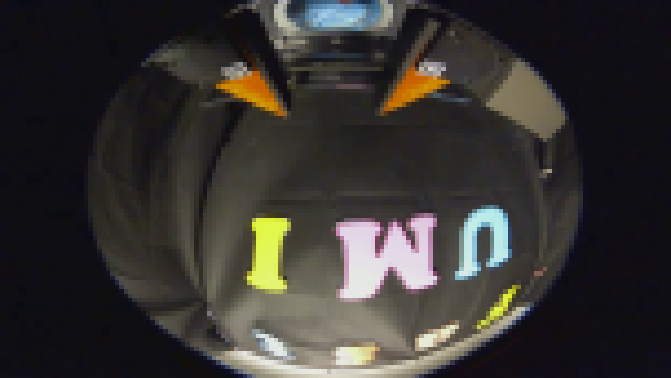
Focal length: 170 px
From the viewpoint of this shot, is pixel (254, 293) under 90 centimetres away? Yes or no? Yes.
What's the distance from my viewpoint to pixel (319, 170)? That's 59.1 centimetres.
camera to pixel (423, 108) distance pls Pixel (423, 108) sits about 64.1 centimetres away.
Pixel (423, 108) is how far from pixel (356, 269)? They're about 84.3 centimetres apart.
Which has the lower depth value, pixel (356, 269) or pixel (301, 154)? pixel (356, 269)
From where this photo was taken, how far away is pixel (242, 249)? It's 51.5 centimetres away.
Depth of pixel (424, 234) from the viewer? I'd say 48.9 centimetres.
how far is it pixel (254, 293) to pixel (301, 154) Approximately 64.3 centimetres.
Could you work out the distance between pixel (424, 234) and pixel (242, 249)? Looks like 65.1 centimetres.
